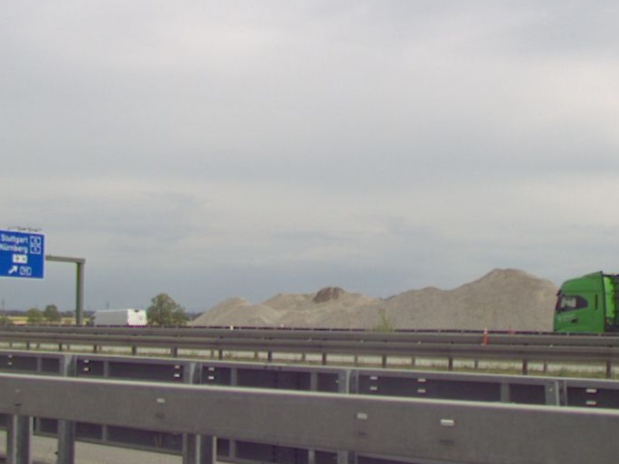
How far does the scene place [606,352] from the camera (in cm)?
1550

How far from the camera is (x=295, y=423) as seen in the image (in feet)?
42.8

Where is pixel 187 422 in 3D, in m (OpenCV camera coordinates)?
(-1.70, 2.59, 13.28)

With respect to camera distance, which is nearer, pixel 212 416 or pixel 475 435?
pixel 475 435

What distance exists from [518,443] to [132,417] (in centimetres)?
565

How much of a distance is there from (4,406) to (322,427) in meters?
5.98

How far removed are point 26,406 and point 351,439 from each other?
6.60 m

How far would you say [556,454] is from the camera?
1009 cm

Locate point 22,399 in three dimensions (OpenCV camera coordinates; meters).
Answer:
(-5.06, 2.89, 16.63)

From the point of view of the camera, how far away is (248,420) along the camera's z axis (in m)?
13.4

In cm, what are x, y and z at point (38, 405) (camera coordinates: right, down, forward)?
(-447, 279, 1552)

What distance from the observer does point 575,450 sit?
10.4 metres

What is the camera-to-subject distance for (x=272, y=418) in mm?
13625

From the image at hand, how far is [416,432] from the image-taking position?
38.9ft

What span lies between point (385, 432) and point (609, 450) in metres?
2.88

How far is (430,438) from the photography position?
1148 centimetres

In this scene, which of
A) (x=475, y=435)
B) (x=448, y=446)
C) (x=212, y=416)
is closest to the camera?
(x=448, y=446)

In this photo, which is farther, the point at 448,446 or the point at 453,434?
the point at 453,434

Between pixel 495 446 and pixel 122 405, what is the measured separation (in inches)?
286

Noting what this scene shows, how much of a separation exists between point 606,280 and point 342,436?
35.9 meters

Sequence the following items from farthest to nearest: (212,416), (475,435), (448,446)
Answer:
(212,416), (475,435), (448,446)

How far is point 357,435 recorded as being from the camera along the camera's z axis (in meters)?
11.8
